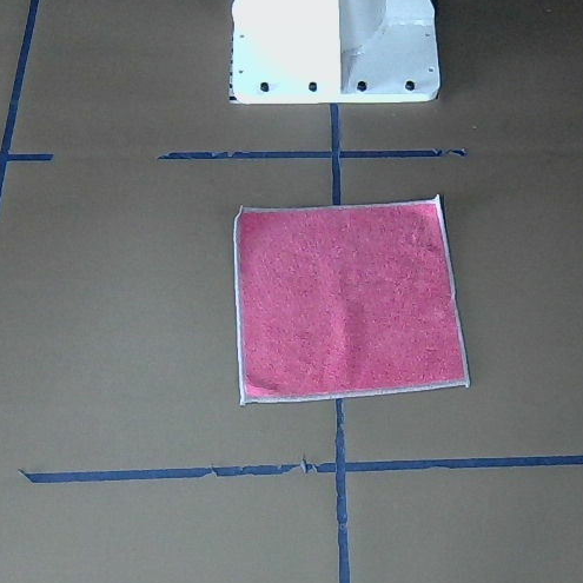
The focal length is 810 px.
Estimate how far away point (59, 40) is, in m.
1.050
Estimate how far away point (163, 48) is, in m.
1.055
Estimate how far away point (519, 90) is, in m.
1.057
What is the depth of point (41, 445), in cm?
83.0
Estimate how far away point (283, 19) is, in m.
1.054
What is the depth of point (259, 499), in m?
0.816
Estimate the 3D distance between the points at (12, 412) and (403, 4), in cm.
69.5
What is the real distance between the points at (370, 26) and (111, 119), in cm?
34.4
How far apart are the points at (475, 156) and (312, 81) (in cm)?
22.4
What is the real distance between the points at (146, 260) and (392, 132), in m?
0.339
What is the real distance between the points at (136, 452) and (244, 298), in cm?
20.4
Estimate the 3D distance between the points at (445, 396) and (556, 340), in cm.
14.3
